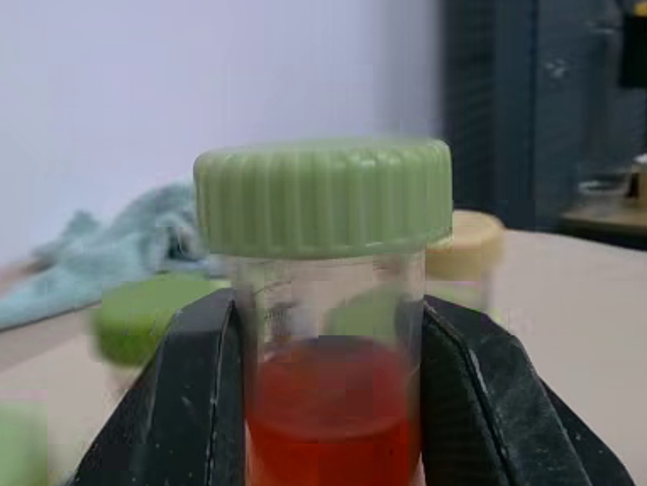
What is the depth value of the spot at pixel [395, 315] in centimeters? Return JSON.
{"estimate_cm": 8.3}
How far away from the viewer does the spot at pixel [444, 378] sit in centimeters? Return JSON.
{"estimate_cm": 8.0}
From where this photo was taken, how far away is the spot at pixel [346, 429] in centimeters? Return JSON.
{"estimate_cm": 8.3}
